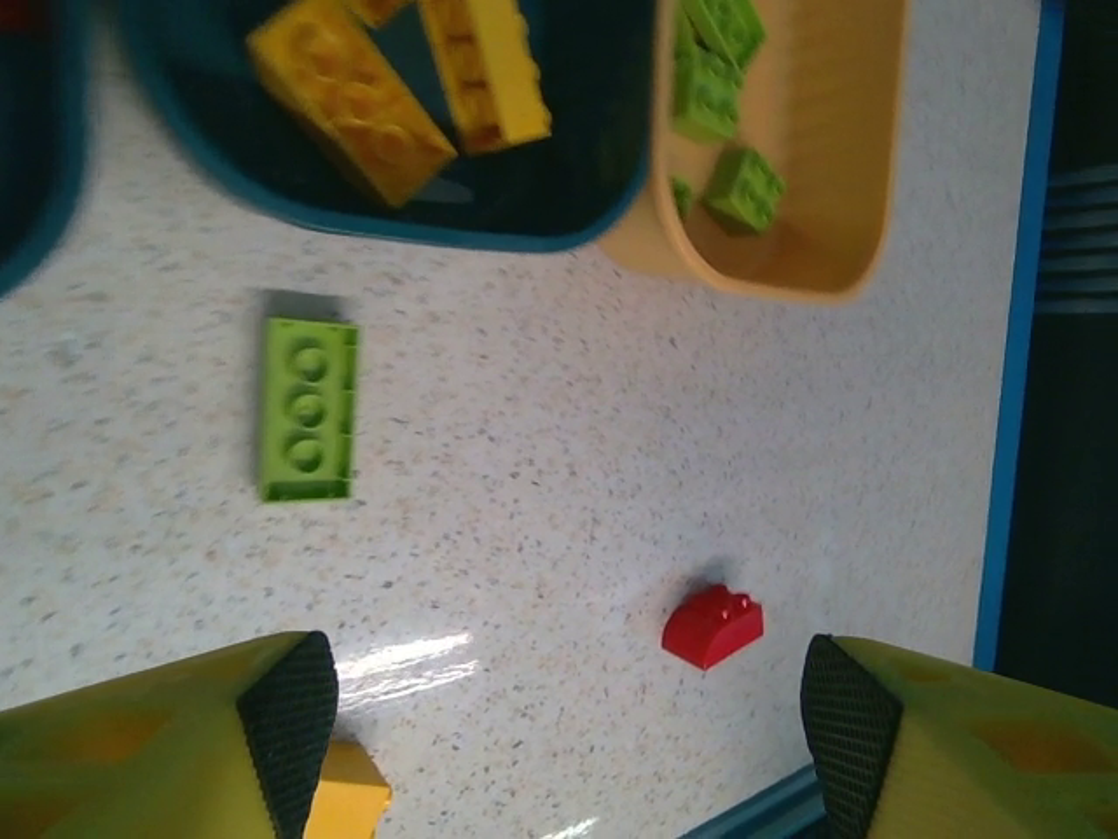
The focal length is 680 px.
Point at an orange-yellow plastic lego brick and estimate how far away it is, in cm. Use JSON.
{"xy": [320, 65], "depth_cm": 21.5}
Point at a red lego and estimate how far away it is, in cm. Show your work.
Position in the image: (717, 621)
Opposite edges: (669, 651), (751, 601)
Span in pixels = √((751 − 669)² + (651 − 601)²) = 96 px
Actual span ≈ 5.1 cm
Depth = focal length × actual span / span in pixels = 680 × 5.1 / 96 = 36.1 cm
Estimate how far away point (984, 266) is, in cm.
53.3
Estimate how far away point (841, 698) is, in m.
0.08
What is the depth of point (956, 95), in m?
0.48
